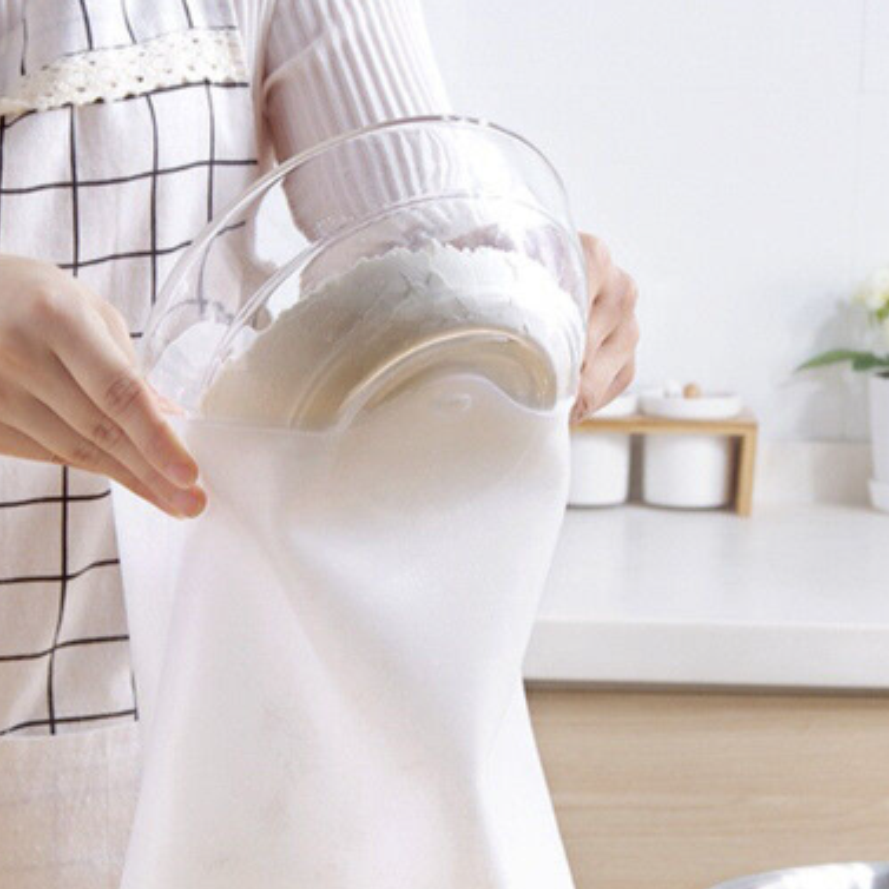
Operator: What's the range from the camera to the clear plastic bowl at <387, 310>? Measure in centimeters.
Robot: Maybe 101.5 cm.
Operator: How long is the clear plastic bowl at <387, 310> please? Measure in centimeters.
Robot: Somewhere around 14.6 cm.
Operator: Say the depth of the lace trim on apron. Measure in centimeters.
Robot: 141.5 cm from the camera.
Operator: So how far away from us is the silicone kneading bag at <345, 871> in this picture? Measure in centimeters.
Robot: Close to 102.9 cm.
